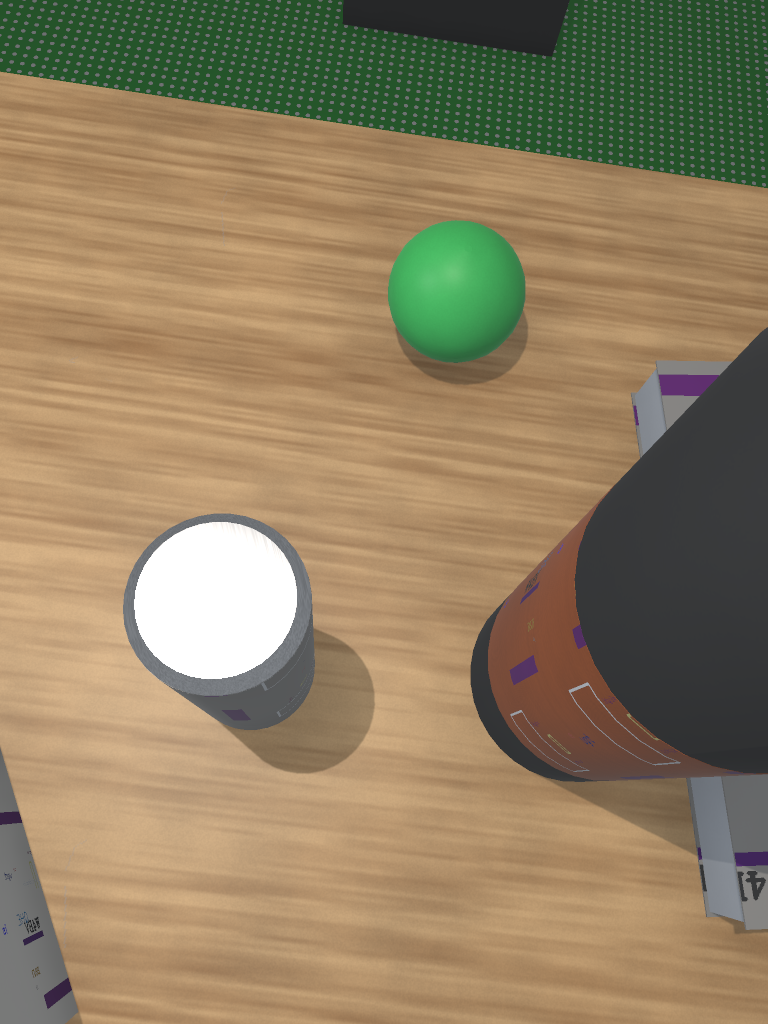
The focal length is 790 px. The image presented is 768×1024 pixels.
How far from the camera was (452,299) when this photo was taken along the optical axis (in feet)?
1.151

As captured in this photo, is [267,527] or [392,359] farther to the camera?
[392,359]

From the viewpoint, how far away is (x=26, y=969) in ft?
0.888

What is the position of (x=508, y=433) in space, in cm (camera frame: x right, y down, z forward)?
(6.2, -3.9, 39.5)

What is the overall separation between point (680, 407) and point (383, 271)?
168mm

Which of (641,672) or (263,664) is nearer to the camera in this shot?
(641,672)

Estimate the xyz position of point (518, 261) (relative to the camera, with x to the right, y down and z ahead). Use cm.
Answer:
(6.2, -11.6, 36.7)

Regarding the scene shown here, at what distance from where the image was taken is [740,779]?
0.315 meters

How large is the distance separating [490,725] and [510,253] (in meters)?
0.211

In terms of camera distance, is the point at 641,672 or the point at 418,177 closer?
the point at 641,672

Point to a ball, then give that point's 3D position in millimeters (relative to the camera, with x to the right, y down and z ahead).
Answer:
(456, 291), at (32, -98, 350)

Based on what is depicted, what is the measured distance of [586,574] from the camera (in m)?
0.200

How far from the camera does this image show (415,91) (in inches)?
60.30

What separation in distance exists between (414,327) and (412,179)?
128 millimetres

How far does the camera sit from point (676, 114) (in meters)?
1.563

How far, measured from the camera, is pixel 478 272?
1.146ft

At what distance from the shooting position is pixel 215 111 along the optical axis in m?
0.450

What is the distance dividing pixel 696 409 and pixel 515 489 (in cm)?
23.0
